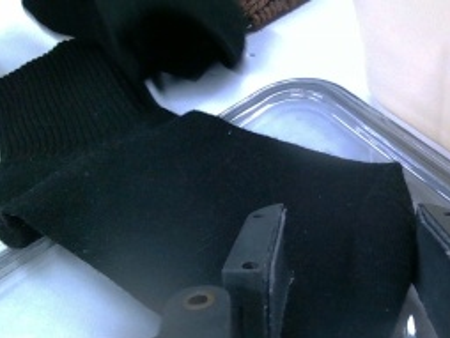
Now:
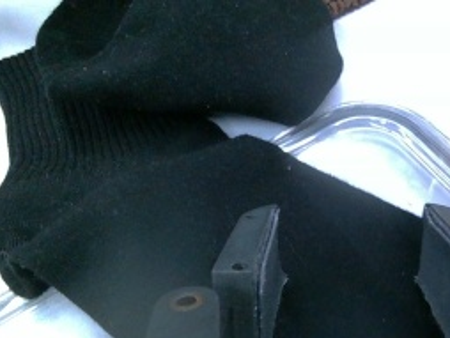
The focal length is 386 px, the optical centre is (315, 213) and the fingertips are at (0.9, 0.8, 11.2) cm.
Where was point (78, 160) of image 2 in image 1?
[57, 148]
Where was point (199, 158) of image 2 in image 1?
[157, 133]
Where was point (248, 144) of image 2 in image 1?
[196, 119]
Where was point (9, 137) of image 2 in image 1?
out of view
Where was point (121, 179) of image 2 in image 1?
[93, 155]
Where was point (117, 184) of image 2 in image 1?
[90, 158]
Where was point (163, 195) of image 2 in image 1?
[128, 164]
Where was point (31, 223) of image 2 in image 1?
[19, 191]
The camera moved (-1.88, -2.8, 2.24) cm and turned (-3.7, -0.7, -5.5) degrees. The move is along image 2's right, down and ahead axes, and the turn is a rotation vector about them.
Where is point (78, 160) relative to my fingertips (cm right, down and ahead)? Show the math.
In image 1: (57, 148)
Lens distortion: small
With the camera's turn undone = (57, 148) rotated by (3.7, 0.7, 5.5) degrees = (69, 98)
Disparity in y = 98 − 160 = -62 px
Pixels from centre = 98 − 213 = -115 px
Depth = (focal length × move down − pixels from centre × move ahead) ÷ disparity = (386 × (-2.8) − (-115) × 2.24) ÷ (-62) = (-1080.8 − (-257.6)) ÷ (-62) = -823.2 ÷ (-62) = 13.3 cm
Right of the camera = (x − centre x) × depth ÷ focal length = (78 − 315) × 13.3 ÷ 386 = -8.2 cm
Down from the camera = (y − centre y) × depth ÷ focal length = (160 − 213) × 13.3 ÷ 386 = -1.8 cm
From the fingertips = (right, down, depth) − fingertips = (-8.2, -1.8, 13.3) − (0.9, 0.8, 11.2) = (-9.1, -2.6, 2.1) cm
Between the fingers? no
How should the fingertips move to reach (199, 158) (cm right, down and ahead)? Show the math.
In image 1: (157, 133)
Lens distortion: small
With the camera's turn undone = (157, 133) rotated by (3.7, 0.7, 5.5) degrees = (170, 92)
Disparity in y = 92 − 158 = -66 px
Pixels from centre = 92 − 213 = -121 px
Depth = (focal length × move down − pixels from centre × move ahead) ÷ disparity = (386 × (-2.8) − (-121) × 2.24) ÷ (-66) = (-1080.8 − (-271.04)) ÷ (-66) = -809.76 ÷ (-66) = 12.3 cm
Right of the camera = (x − centre x) × depth ÷ focal length = (199 − 315) × 12.3 ÷ 386 = -3.7 cm
Down from the camera = (y − centre y) × depth ÷ focal length = (158 − 213) × 12.3 ÷ 386 = -1.8 cm
From the fingertips = (right, down, depth) − fingertips = (-3.7, -1.8, 12.3) − (0.9, 0.8, 11.2) = (-4.6, -2.6, 1.1) cm
Between the fingers? no
